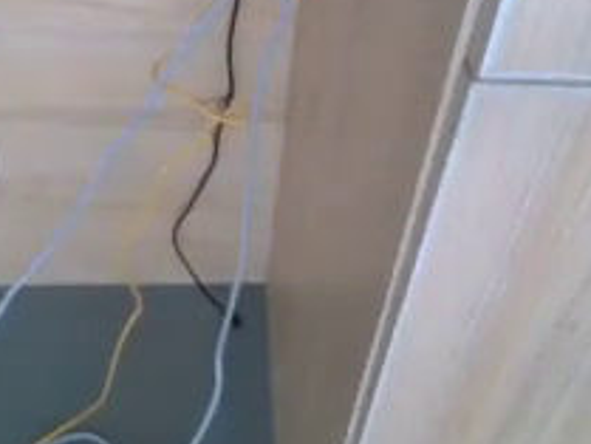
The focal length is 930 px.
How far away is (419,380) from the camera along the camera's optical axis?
532 mm

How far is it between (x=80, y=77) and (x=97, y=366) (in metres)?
0.373

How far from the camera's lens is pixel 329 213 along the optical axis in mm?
689

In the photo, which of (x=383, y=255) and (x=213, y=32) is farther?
(x=213, y=32)

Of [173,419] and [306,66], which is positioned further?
[173,419]

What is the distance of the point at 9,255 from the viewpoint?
1.187m

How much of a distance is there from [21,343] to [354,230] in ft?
2.366

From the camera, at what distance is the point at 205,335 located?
1191 millimetres

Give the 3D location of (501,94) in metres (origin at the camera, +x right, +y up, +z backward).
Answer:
(0.080, 0.048, -0.365)

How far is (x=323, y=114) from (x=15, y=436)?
616 mm

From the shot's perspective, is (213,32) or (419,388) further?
(213,32)

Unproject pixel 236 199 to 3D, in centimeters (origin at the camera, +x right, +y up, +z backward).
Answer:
(-6.8, 2.4, -112.5)

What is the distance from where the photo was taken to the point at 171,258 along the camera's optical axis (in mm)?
1199

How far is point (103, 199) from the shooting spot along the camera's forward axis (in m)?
1.119

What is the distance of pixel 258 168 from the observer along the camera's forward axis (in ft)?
3.544

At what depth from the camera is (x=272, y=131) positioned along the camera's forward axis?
103.5 cm

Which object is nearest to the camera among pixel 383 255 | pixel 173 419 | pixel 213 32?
pixel 383 255

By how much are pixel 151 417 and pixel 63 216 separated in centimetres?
25.9

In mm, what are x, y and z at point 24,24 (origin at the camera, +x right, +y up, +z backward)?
(-265, 192, -922)

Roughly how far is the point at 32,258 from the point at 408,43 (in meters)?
0.857

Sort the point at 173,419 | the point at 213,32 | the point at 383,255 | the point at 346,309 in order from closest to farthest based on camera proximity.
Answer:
1. the point at 383,255
2. the point at 346,309
3. the point at 213,32
4. the point at 173,419

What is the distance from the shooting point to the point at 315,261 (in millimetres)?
759

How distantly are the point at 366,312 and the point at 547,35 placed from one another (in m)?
0.228
